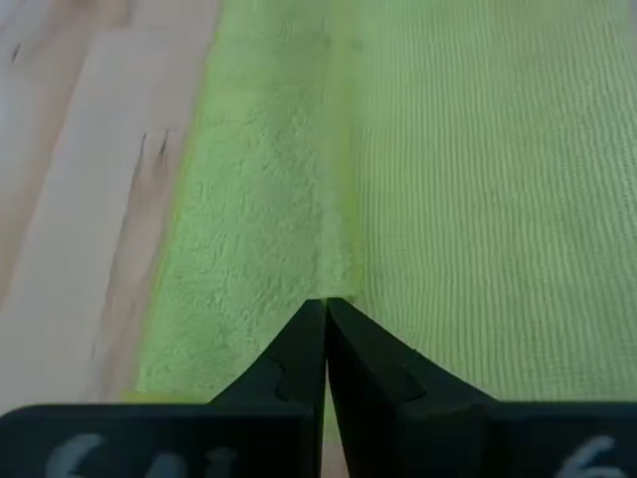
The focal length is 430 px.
I want to know how far the spot at <93, 72> is from the camera. [cm] Digits only.
20.8

Between the spot at <93, 72> and the spot at <470, 116>, how far is it, in cm? Digits only.
18.0

How far is the spot at <150, 113> from me, looking through this camera, in cm? Digits only.
19.3

Camera distance of the spot at <238, 298>, in cm? Digits only.
15.3

Say the depth of the spot at <597, 229>. [cm] Digits only.
15.2

What's the distance to the spot at <470, 116> from the camera position, in cm? Digits only.
17.6

